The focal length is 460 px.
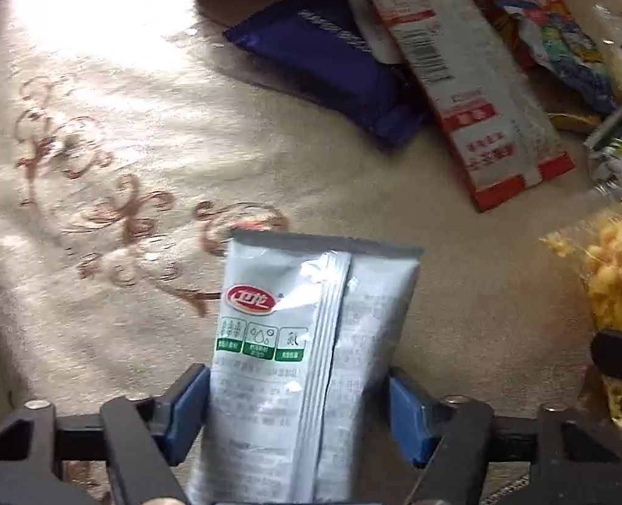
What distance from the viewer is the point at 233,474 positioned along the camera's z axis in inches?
4.88

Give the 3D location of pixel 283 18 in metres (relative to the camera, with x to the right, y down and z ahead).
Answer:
(-0.013, -0.120, 0.212)

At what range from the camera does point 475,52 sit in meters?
0.197

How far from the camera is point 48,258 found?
17.2 centimetres

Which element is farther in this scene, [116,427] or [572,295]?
[572,295]

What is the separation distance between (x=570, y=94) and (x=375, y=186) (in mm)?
133

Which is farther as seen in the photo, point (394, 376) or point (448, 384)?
point (448, 384)

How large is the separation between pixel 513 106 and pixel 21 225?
234 mm

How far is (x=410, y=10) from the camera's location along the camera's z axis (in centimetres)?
19.7

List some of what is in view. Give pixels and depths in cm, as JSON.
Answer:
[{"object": "round table", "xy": [121, 102], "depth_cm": 20.5}, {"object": "grey snack packet", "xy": [311, 310], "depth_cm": 14.1}]

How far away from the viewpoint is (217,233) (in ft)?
0.590

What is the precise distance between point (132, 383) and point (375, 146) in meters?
0.142

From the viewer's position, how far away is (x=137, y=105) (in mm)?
204

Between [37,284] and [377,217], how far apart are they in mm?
146

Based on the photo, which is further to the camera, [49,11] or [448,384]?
[49,11]

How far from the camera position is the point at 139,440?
0.080 m

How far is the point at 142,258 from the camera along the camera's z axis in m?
0.174

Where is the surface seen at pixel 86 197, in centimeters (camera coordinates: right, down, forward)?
(-9.9, -2.5, 18.4)
